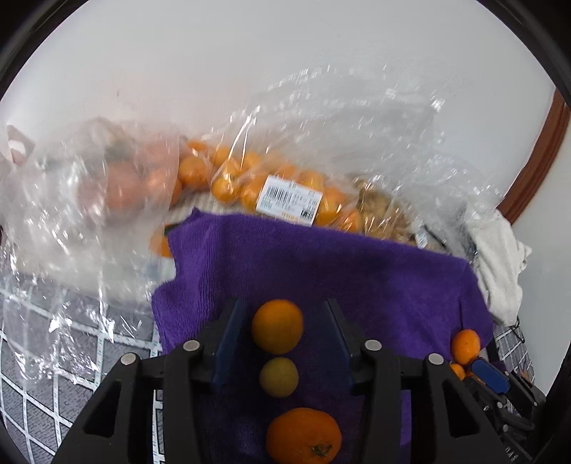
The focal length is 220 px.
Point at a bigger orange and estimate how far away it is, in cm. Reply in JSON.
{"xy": [278, 321], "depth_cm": 12.1}
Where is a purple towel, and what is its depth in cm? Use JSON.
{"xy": [409, 297], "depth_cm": 20.0}
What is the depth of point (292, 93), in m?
0.18
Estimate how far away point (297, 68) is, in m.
0.18
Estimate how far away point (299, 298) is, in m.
0.16
